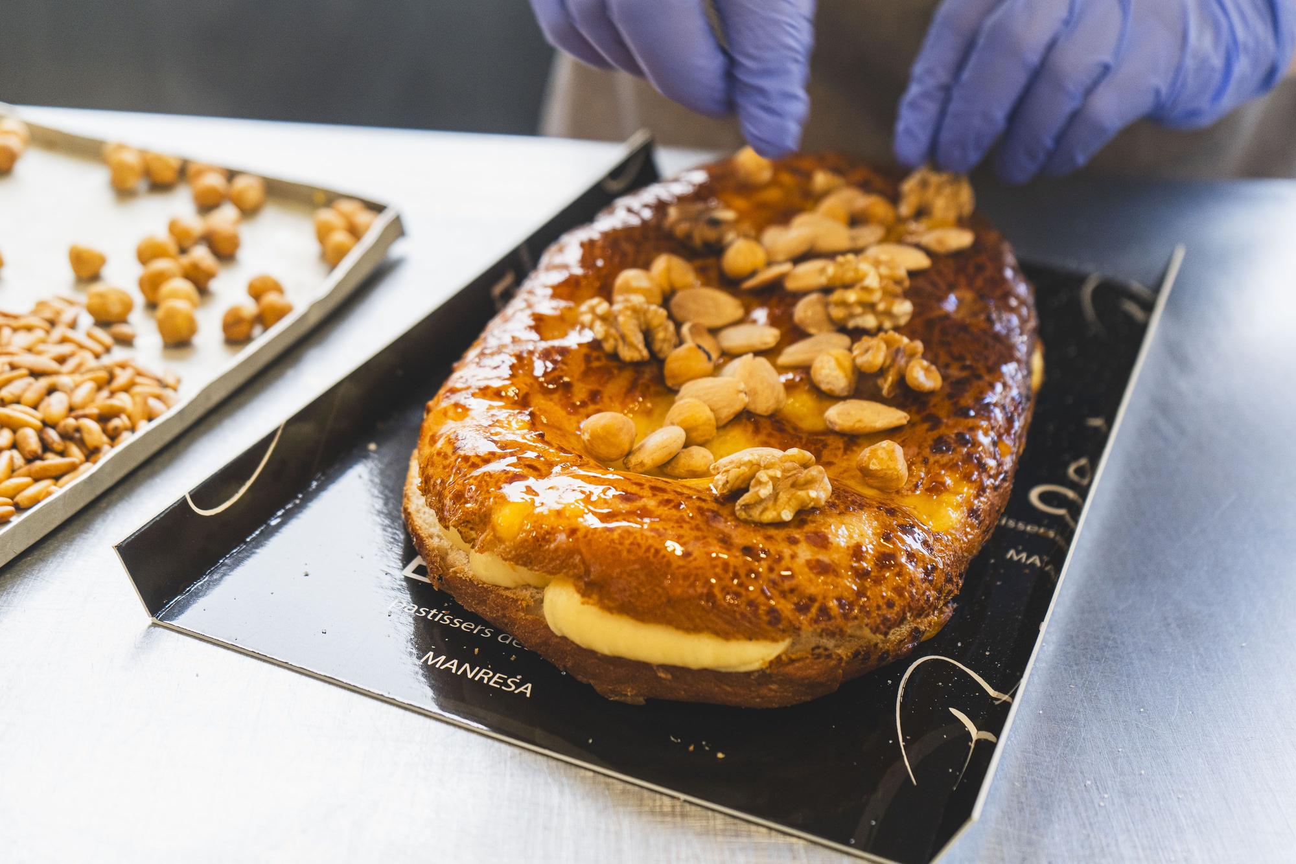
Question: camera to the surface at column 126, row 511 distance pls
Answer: The camera is 15.6 in from the surface at column 126, row 511.

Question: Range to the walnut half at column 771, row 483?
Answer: I'd estimate 13.3 in.

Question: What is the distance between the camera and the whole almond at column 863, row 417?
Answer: Around 14.8 in.

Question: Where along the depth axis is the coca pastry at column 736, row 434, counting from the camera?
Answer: 14.8 in.

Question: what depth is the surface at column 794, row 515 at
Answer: Around 13.4 in.

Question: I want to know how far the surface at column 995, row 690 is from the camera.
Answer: The depth is 13.7 in.

